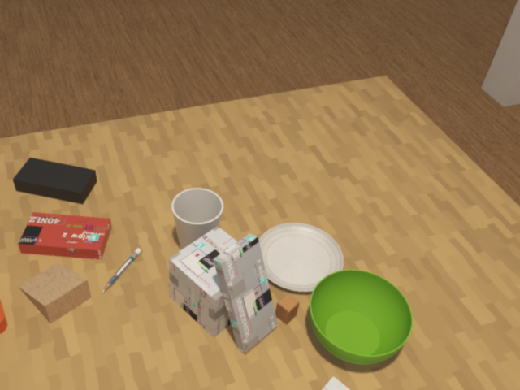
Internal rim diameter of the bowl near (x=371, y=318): 15.1 cm
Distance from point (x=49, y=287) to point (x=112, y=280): 9.6 cm
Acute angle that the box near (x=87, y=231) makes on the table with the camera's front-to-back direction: 88°
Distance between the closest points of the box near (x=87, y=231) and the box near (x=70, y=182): 5.2 cm
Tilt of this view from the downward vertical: 47°
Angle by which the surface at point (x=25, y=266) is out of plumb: 90°
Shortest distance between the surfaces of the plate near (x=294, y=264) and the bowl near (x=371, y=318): 2.4 cm
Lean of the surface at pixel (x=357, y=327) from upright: 90°
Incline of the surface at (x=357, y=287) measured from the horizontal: 65°
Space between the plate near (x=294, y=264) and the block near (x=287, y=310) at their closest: 2.4 cm
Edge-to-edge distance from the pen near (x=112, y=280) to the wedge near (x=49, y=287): 1.8 cm
